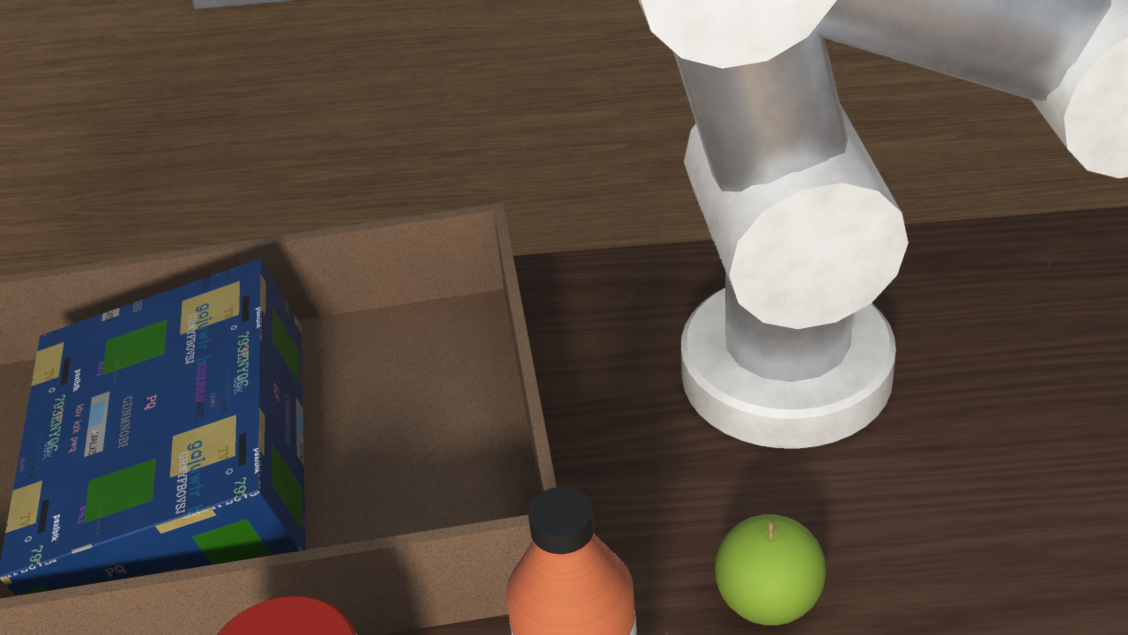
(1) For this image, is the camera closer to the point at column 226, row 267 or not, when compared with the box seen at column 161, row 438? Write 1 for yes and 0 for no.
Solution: 0
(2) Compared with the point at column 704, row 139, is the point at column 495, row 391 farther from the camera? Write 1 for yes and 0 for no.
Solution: 1
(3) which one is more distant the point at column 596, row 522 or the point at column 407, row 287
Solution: point at column 407, row 287
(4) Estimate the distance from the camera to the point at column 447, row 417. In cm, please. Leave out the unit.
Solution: 103.0
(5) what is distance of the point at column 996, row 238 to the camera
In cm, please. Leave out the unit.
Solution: 113.1
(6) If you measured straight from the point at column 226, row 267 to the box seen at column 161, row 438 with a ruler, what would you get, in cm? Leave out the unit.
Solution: 19.6
